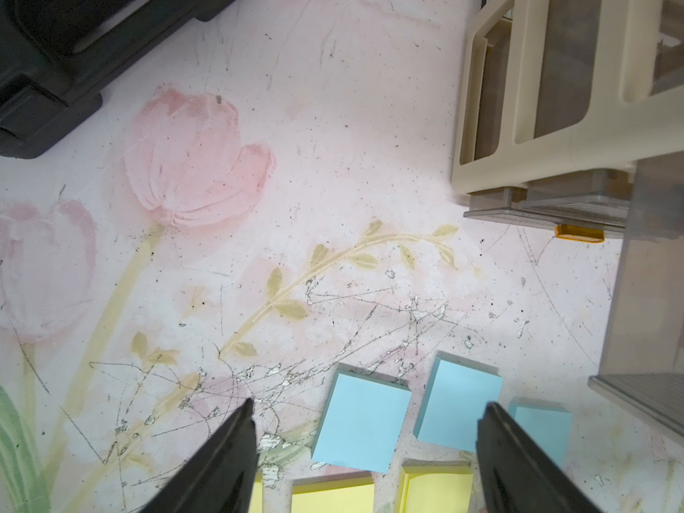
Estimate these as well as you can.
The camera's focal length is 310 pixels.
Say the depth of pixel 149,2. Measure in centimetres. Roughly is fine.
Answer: 22 cm
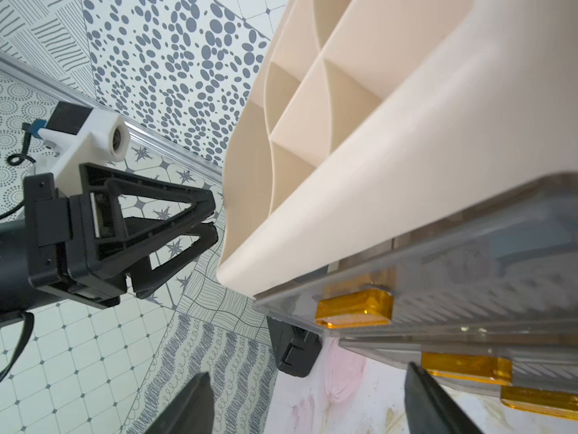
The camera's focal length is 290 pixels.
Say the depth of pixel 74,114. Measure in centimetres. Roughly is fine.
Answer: 23 cm
